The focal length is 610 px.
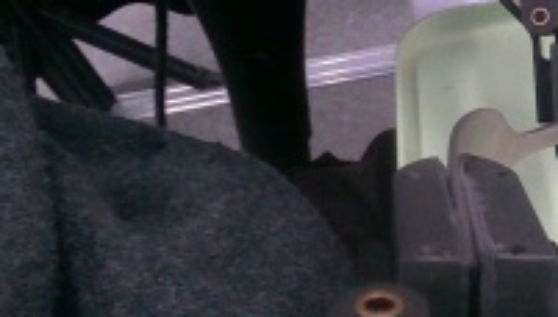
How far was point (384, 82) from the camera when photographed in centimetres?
139.3

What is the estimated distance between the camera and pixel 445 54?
1.057 ft

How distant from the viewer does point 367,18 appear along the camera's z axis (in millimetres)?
1568

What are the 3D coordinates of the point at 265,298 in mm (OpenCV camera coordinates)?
(-5, 60, 264)

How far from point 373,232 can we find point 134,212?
127 millimetres

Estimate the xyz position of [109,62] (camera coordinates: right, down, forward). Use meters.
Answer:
(-0.421, -0.246, 1.673)

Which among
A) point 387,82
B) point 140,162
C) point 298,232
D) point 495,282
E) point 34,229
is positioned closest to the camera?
point 495,282

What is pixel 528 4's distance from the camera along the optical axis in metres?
0.165

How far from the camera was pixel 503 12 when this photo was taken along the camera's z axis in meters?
0.320

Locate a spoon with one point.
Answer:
(489, 137)

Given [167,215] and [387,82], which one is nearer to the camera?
[167,215]

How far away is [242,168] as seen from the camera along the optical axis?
340mm

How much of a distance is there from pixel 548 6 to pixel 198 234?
179mm

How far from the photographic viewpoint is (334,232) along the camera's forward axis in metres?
0.332

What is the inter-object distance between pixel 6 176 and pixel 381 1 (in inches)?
58.43

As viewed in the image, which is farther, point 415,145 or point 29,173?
point 415,145

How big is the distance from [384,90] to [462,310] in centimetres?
132.9

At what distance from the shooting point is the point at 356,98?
138.9cm
